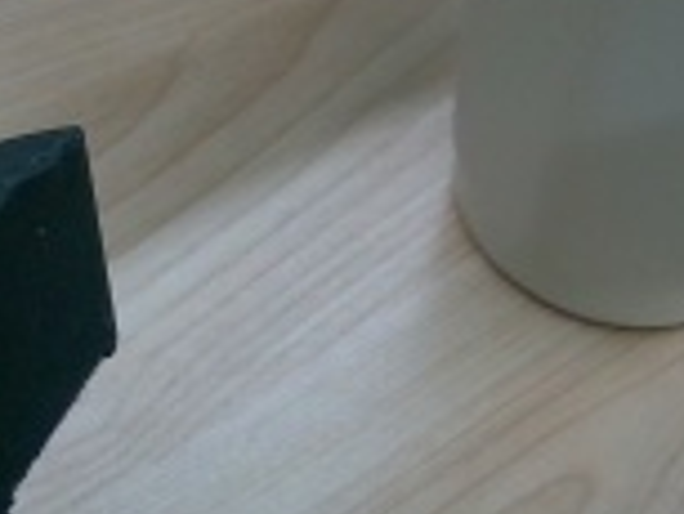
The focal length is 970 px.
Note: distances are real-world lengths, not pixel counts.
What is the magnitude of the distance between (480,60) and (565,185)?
0.086 feet

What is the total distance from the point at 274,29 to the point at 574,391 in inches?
4.49

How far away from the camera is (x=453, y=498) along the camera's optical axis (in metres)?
0.165

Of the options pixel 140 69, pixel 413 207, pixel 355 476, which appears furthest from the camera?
pixel 140 69

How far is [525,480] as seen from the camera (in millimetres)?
167

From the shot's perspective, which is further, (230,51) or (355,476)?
(230,51)

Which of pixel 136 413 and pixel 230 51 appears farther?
pixel 230 51

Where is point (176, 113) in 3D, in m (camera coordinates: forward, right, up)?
(0.215, -0.034, 0.031)

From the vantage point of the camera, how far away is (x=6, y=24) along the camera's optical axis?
9.07 inches

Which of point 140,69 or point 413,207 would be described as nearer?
point 413,207

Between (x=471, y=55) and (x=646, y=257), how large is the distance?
4.7 cm

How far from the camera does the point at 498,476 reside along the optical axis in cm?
16.7

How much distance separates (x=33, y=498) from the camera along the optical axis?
0.541 feet

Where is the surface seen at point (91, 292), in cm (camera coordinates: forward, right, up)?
(8.6, -2.0, -0.3)

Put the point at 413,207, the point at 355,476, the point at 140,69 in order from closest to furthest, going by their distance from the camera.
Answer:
1. the point at 355,476
2. the point at 413,207
3. the point at 140,69

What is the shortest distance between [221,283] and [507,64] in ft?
0.227

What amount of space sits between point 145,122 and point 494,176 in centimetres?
7.9

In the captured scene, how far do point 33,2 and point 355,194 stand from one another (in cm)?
9.2

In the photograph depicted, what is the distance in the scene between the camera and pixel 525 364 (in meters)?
0.180

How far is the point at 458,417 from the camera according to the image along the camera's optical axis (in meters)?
0.174

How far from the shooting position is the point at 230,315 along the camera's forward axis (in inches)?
7.28

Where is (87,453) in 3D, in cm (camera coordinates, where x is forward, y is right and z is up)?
(16.9, -4.0, -3.1)

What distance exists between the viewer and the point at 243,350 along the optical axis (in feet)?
0.592
